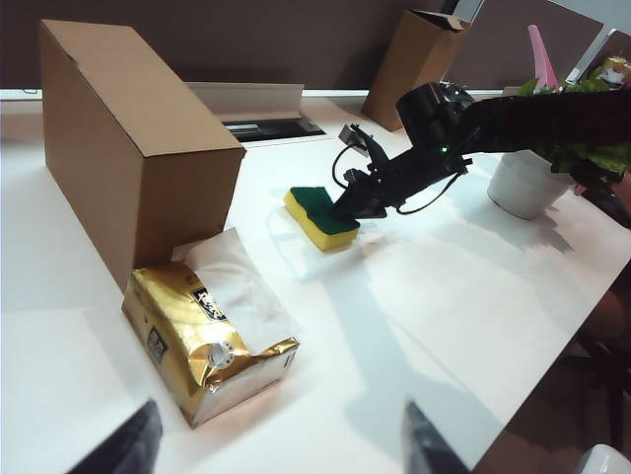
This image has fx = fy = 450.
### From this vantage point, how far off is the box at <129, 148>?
349mm

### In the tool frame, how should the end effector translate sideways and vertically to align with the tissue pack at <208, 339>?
87mm to the left / 170mm down

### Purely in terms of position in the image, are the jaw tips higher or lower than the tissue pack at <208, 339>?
Lower

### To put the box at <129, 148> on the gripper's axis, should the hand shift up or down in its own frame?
Down

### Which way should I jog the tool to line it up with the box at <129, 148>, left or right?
Left

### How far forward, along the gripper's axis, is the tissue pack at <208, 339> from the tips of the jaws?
215mm

